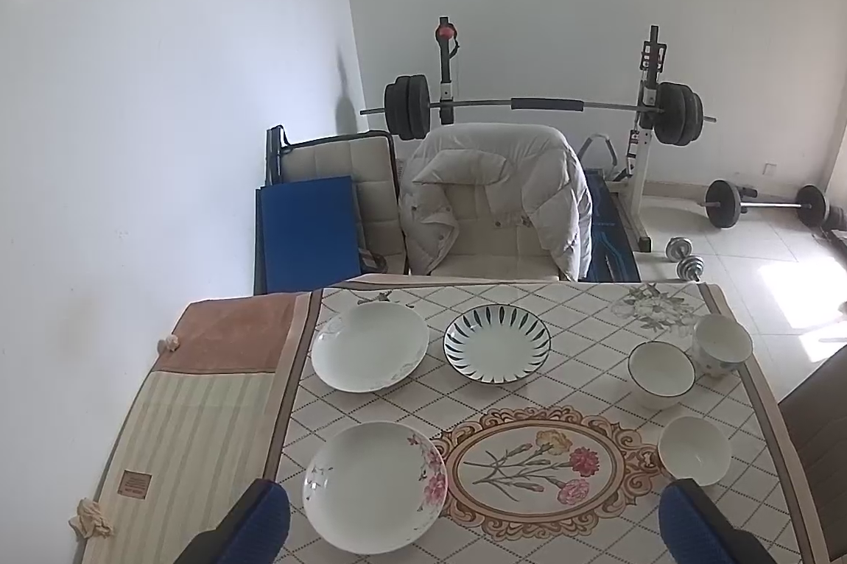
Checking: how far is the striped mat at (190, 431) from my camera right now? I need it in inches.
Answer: About 26.7 in
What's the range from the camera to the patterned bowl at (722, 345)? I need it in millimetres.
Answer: About 700 mm
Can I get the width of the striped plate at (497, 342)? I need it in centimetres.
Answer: About 18.4 cm
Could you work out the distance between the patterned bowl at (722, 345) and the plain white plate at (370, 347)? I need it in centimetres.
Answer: About 62.3 cm
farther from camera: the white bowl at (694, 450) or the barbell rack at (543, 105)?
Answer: The barbell rack
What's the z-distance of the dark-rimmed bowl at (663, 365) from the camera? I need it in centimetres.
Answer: About 69.0 cm
